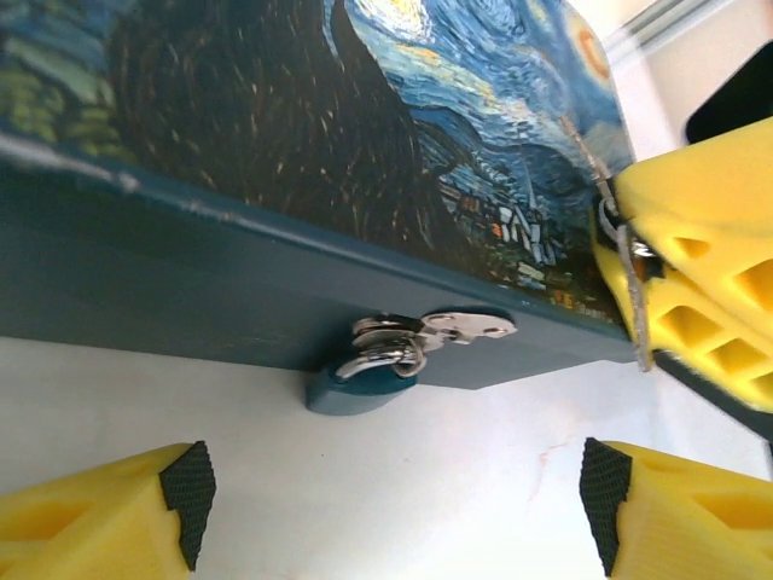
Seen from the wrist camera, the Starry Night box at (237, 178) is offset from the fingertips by 0.8 in left.
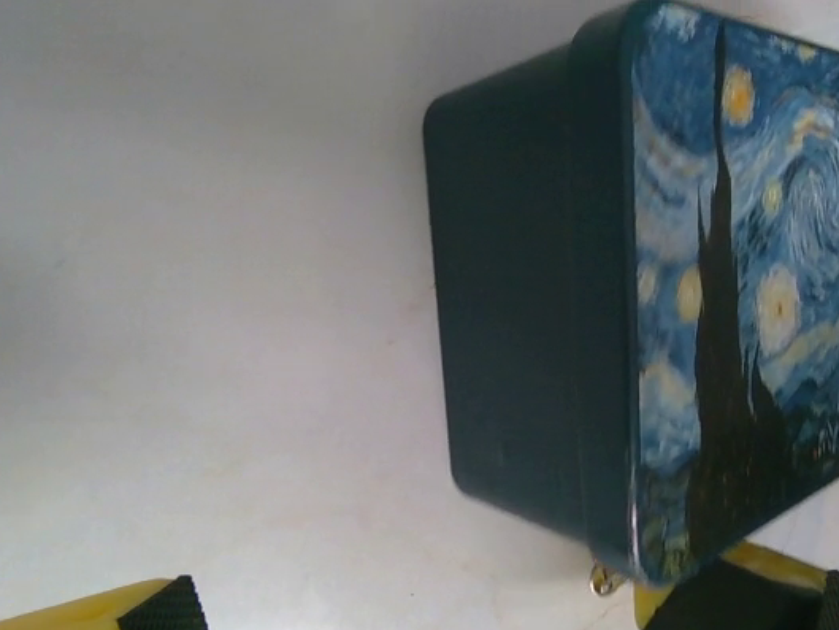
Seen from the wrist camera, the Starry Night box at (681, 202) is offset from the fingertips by 1.4 in right.
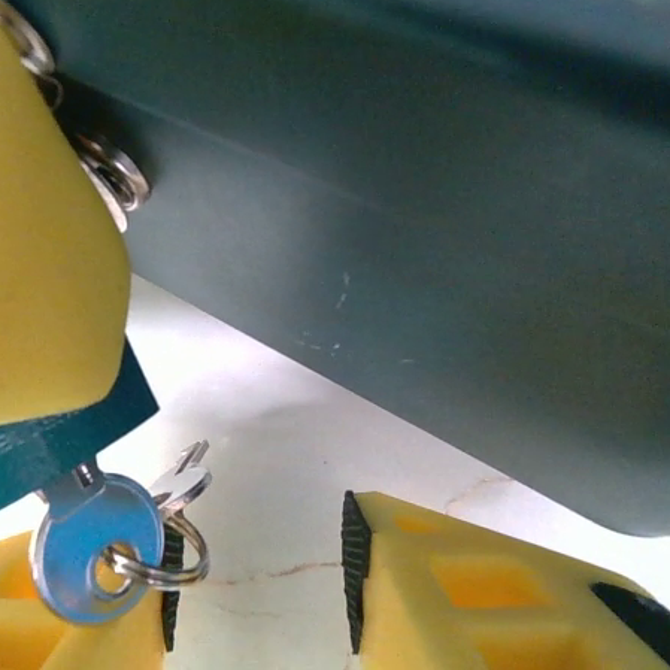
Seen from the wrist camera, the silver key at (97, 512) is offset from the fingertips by 0.7 in left.
